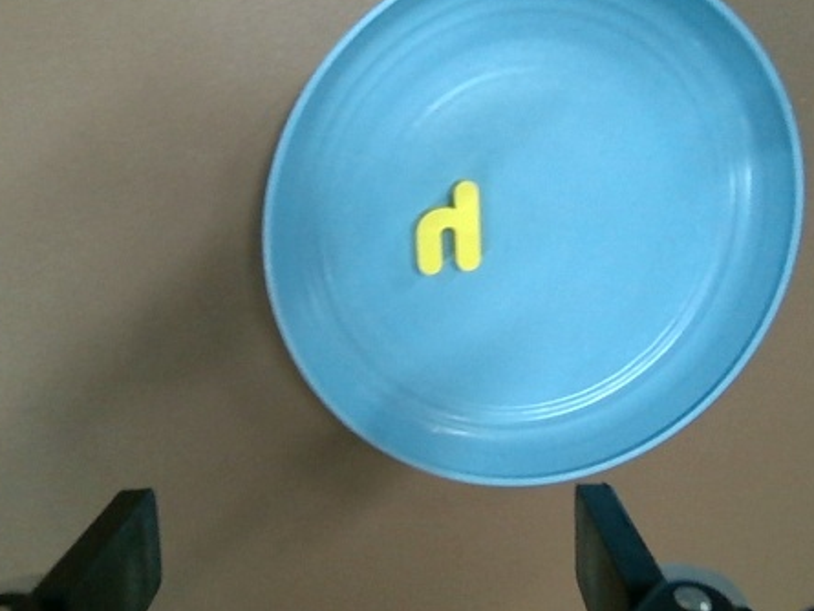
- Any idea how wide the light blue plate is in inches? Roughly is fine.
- Looks like 8 in.
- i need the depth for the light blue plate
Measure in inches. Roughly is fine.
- It's 10 in away.
